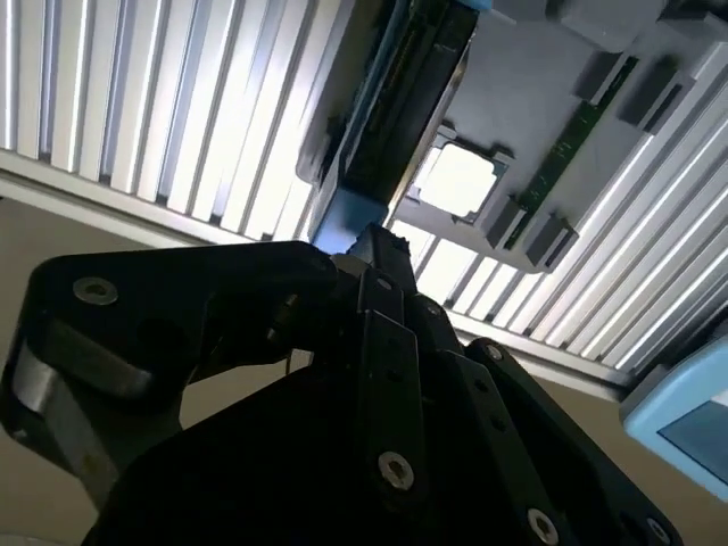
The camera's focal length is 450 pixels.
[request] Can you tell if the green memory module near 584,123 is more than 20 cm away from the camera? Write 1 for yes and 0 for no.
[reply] 1
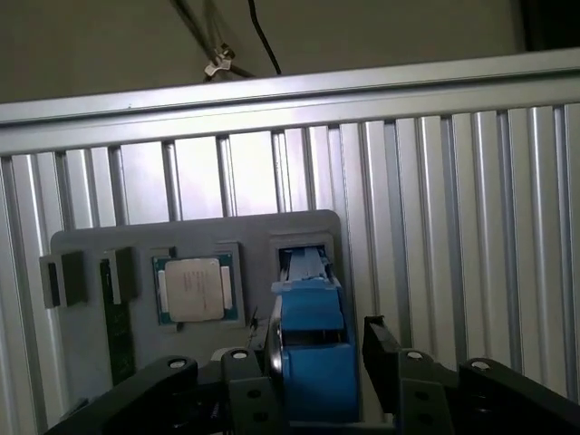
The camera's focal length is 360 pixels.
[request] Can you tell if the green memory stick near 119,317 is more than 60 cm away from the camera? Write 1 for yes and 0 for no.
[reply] 0
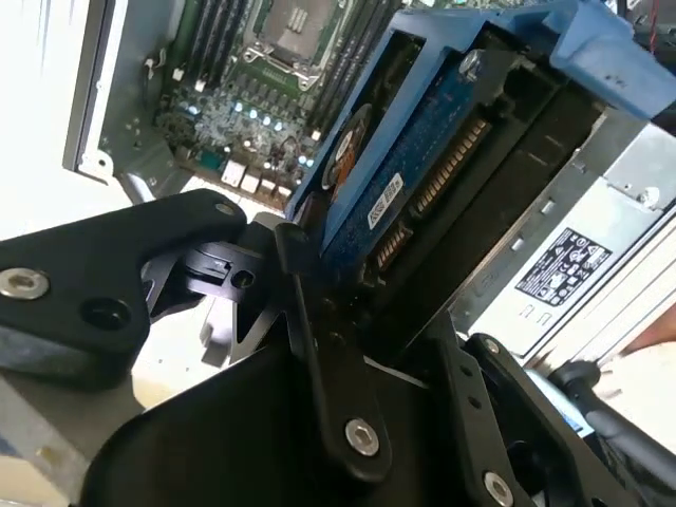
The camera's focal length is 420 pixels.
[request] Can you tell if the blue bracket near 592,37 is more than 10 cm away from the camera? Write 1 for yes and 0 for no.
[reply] 0
